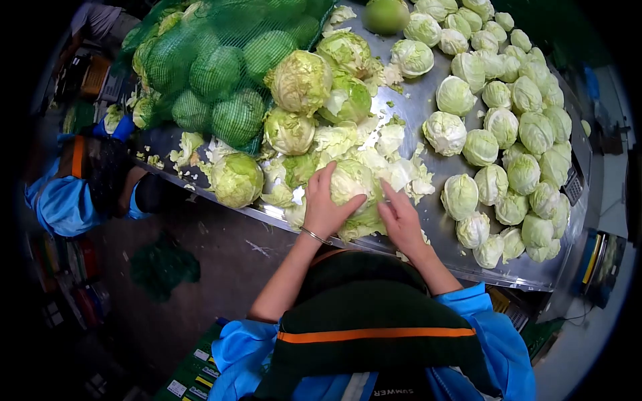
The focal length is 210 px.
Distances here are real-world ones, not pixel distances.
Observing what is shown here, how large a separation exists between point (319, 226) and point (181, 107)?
380 millimetres

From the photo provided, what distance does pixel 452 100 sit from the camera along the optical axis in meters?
0.386

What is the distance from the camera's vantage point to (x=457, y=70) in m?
0.398

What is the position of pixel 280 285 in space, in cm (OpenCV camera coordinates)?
(-7.8, 13.9, 29.8)

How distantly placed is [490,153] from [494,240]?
233 millimetres

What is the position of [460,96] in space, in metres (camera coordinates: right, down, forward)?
(0.311, -0.238, 0.372)

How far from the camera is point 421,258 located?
31.8 centimetres

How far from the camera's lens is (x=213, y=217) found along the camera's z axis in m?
1.373

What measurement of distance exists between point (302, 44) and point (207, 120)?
0.269 metres

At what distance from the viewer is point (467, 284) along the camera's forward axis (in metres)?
0.484

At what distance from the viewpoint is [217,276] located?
1.295m

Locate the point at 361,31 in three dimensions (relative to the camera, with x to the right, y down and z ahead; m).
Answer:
(0.093, -0.477, 0.448)

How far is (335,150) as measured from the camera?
43.9cm

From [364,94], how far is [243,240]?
1306mm

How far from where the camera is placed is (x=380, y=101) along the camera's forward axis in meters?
0.467

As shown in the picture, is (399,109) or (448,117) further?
(399,109)

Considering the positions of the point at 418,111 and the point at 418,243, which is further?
the point at 418,111

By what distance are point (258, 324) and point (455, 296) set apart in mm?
327

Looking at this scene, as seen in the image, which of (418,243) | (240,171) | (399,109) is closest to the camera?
(418,243)

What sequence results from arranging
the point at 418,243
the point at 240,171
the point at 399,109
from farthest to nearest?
the point at 399,109, the point at 240,171, the point at 418,243

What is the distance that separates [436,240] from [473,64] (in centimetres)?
49.3

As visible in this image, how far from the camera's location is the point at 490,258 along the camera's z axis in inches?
16.15

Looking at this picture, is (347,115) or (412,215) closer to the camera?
(412,215)
